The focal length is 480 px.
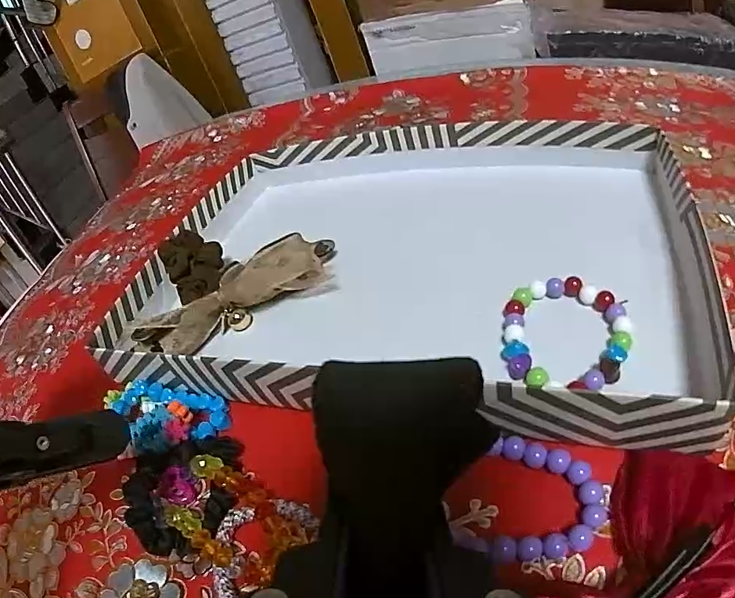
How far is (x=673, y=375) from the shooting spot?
17.2 cm

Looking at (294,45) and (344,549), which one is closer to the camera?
(344,549)

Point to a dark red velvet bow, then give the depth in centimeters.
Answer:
(678,535), 11.3 centimeters

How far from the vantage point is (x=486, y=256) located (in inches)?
10.30

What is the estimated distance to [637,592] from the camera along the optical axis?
0.103m

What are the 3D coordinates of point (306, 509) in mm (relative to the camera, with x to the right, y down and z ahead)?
(-25, 82, 175)

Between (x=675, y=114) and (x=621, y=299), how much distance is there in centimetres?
28.1

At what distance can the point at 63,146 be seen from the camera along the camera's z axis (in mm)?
2752

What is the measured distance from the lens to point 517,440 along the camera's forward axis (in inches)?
6.66

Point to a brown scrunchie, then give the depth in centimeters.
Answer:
(191, 262), 29.8 centimeters

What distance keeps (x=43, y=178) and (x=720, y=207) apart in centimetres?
333.1

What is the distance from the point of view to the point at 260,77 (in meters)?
1.189

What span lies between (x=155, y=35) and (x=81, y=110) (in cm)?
35.4

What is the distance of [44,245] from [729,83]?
2679mm

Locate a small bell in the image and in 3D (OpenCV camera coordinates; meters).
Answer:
(240,321), at (-0.074, 0.012, 0.272)

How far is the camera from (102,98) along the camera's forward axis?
1.145 meters

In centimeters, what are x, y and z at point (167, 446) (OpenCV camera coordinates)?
(-9.8, 6.8, 20.9)

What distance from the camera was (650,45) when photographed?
0.509 metres

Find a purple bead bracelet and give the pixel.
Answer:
(556, 498)

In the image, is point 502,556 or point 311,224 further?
point 311,224

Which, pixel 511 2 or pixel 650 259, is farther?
pixel 511 2

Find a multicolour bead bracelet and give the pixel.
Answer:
[565, 332]
